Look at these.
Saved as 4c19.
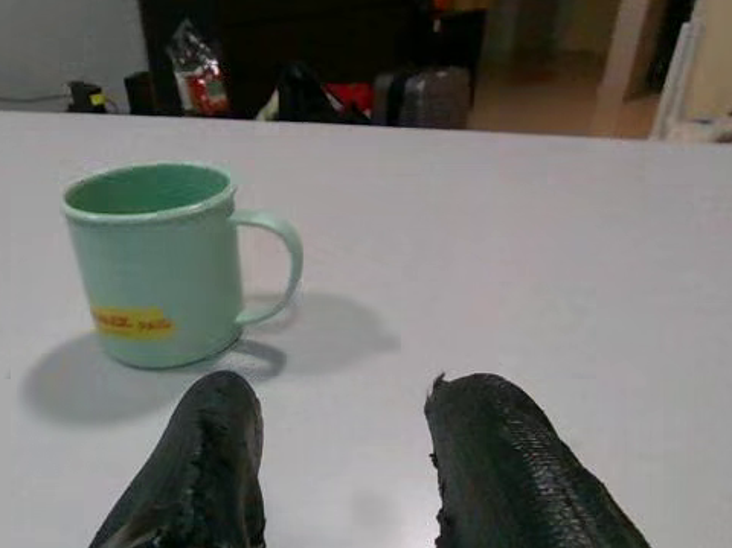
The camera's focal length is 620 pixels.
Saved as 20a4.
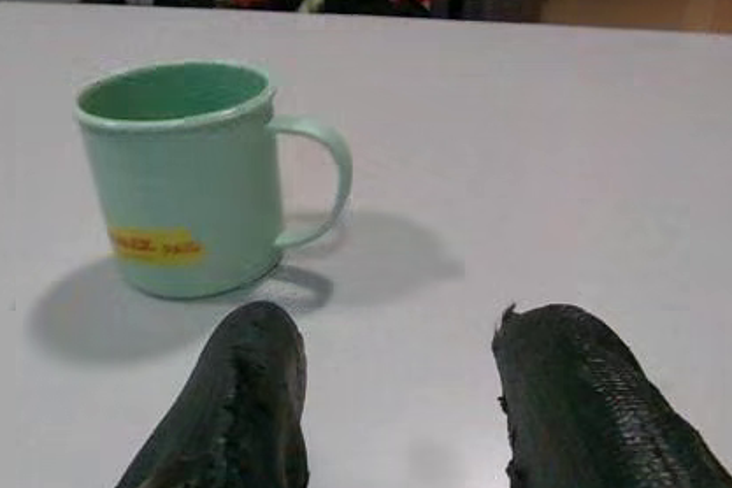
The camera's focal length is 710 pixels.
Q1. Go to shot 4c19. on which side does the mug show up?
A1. Left.

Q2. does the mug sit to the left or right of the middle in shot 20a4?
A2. Left.

